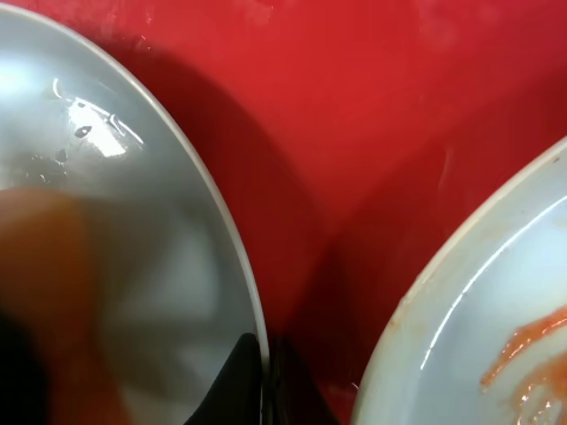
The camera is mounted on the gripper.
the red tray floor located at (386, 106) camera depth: 9.0 cm
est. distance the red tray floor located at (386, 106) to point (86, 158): 8.1 cm
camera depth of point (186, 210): 9.8 cm
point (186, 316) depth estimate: 10.2 cm
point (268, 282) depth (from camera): 10.1 cm
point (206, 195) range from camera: 9.7 cm
